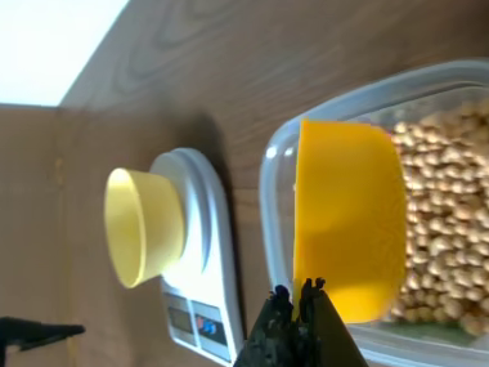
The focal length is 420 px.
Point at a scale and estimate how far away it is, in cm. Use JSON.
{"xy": [201, 301], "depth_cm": 42.7}
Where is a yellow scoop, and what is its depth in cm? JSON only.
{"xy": [349, 236], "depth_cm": 11.4}
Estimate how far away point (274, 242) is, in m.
0.237
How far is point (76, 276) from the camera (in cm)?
97.6
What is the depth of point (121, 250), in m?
0.457
